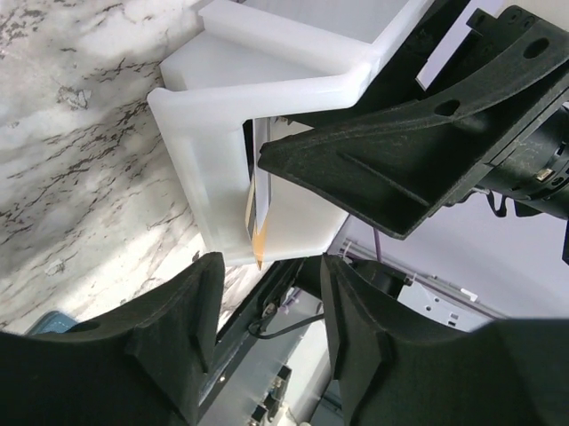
### What's the camera-distance offset of the surface at (500, 106) beyond the surface at (202, 299)? Tell me briefly.
Approximately 0.03 m.

### Guess how far the surface at (221, 124) is from the lens. Tell me briefly.
About 0.13 m from the camera.

### From where the camera sits, does the surface at (409, 327) lie nearer than the surface at (184, 410)? (Y/N)
Y.

### How far back from the lens is the surface at (168, 73)? Tell me briefly.
Maybe 0.14 m.

### I'm checking: the surface at (534, 305) further than 0.57 m from the camera? (Y/N)
Y.

### Let me check the distance from the surface at (168, 73) to the surface at (221, 124). Tell me briefly.
0.04 m or so.

### What's the straight distance from the surface at (202, 299) over to the surface at (409, 327)? Tell me briefly.
That's roughly 0.06 m.

